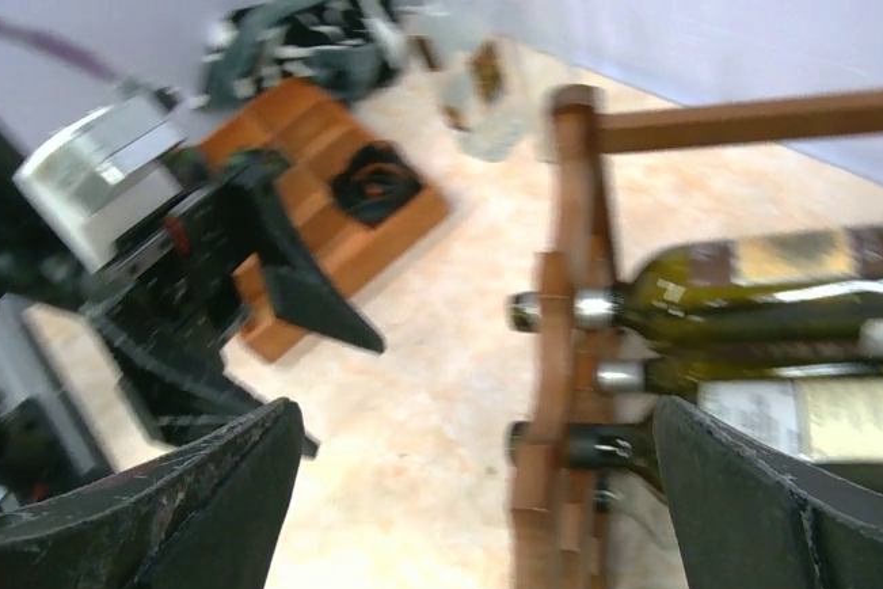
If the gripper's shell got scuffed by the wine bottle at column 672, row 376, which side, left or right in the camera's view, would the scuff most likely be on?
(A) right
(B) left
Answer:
A
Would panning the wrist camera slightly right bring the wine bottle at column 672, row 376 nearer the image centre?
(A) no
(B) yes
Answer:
B
